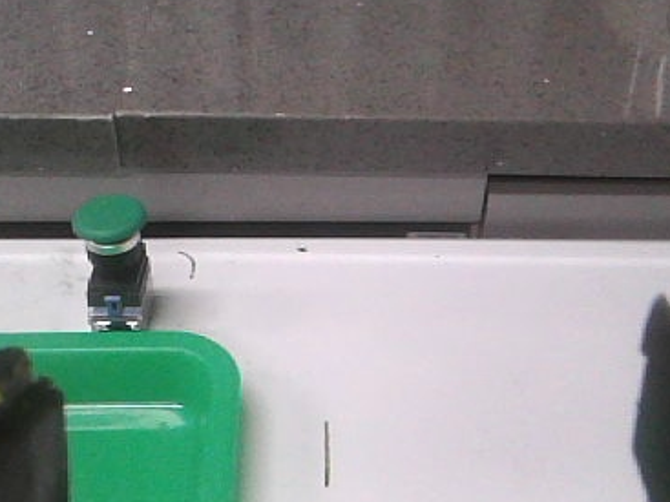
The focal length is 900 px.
The distance of the surface at (479, 296) from the surface at (597, 459) is about 12cm.
The surface at (367, 318) and the surface at (617, 351) are 14cm apart.
As for the surface at (462, 324) and the surface at (597, 459), the farther away is the surface at (462, 324).
The camera is separated from the surface at (479, 296) by 54cm.
Measured in 3D, the distance from the surface at (400, 192) to the surface at (462, 324) is 10cm.
The range from the camera to the surface at (617, 351) is 51cm.
